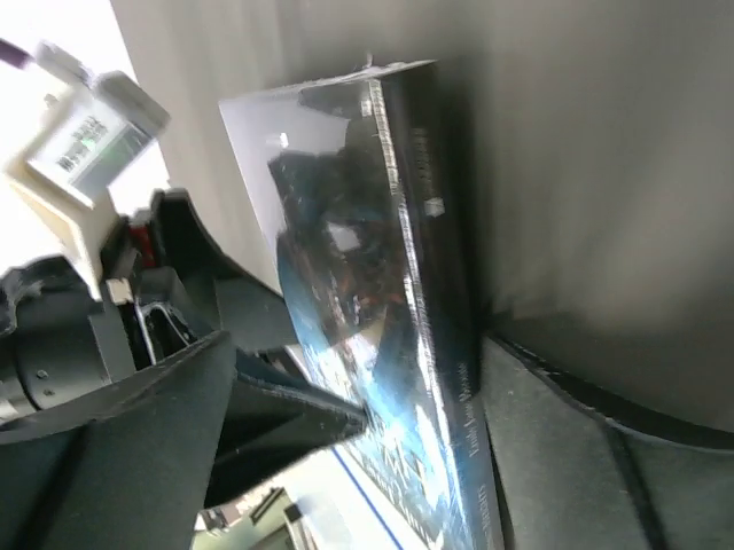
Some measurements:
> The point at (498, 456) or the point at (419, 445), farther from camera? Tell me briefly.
I think the point at (419, 445).
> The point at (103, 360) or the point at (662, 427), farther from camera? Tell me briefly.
I think the point at (103, 360).
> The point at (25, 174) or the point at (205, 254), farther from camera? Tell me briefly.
I think the point at (205, 254).
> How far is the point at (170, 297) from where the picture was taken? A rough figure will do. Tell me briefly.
151 mm or so.
